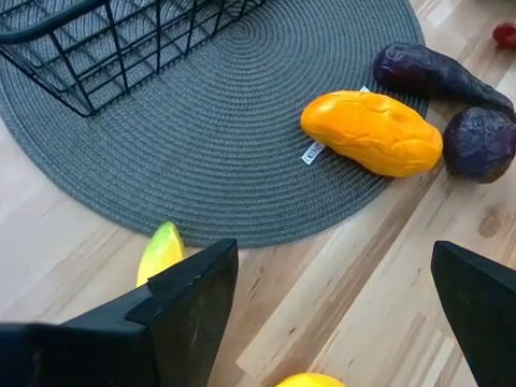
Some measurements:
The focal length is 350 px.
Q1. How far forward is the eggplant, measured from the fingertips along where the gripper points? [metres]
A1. 0.22

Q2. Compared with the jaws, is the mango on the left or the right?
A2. right

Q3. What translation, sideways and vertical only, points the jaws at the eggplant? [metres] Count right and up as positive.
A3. +0.10, +0.05

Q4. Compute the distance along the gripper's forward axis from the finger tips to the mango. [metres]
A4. 0.16

